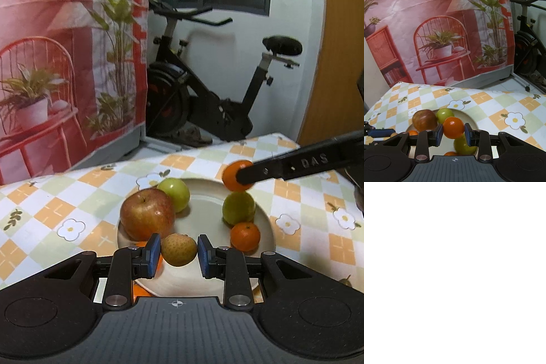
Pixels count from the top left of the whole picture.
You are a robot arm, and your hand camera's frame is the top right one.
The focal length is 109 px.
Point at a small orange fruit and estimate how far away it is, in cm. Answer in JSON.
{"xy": [453, 127], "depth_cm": 13.6}
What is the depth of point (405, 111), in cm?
37.8
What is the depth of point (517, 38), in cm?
84.4
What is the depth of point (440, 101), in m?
0.374
